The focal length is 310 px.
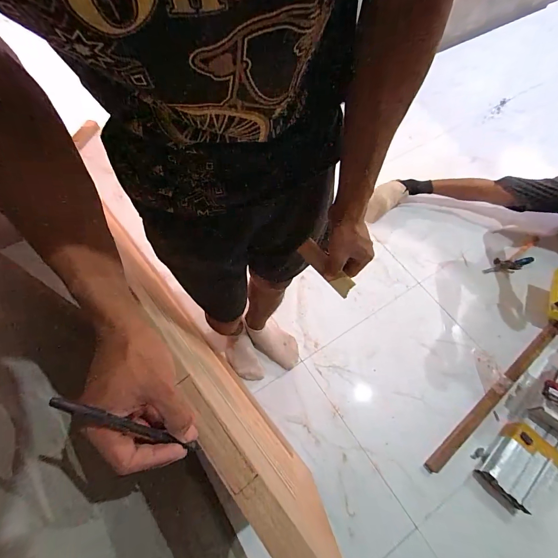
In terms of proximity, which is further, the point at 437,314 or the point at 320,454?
the point at 437,314

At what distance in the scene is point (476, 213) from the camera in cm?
138.2

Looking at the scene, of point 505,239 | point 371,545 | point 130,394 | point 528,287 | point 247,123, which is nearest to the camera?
point 130,394

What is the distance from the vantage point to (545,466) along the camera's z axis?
894mm

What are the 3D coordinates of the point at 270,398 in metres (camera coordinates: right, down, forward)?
(-0.032, 0.417, 1.069)

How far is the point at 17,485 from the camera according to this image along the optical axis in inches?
11.63

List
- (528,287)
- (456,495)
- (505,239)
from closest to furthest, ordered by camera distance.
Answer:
(456,495)
(528,287)
(505,239)

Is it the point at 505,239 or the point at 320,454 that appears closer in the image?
the point at 320,454

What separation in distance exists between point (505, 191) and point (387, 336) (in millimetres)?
799

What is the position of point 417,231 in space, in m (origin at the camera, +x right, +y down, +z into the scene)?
(0.596, -0.203, 1.366)

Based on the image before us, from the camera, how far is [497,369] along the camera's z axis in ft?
3.44

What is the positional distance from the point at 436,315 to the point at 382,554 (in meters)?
0.79

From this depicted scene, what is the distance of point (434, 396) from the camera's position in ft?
3.52

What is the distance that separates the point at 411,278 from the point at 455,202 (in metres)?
0.43

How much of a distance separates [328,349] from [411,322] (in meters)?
0.36

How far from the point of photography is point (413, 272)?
1.30 meters

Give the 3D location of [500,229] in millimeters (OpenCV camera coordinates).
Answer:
(960, -213, 1372)

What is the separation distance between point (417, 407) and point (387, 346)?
9.02 inches

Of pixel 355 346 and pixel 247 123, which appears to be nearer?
pixel 247 123

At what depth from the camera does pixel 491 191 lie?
135.0cm

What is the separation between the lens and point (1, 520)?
26.0 cm

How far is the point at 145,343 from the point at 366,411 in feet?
3.15

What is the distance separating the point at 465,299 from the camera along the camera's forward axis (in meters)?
1.25
